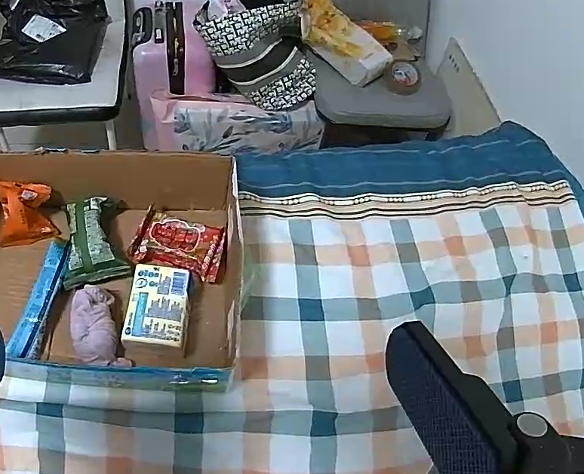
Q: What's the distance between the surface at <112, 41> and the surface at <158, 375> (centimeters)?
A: Roughly 116.5 centimeters.
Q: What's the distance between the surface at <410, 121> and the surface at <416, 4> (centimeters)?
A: Roughly 41.8 centimeters.
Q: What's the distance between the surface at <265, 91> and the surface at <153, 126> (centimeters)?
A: Roughly 34.6 centimeters.
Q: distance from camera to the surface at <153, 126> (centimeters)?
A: Roughly 129.0 centimeters.
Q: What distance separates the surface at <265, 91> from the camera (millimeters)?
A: Roughly 1241 millimeters.
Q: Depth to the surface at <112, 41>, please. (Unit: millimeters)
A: Roughly 1228 millimeters.
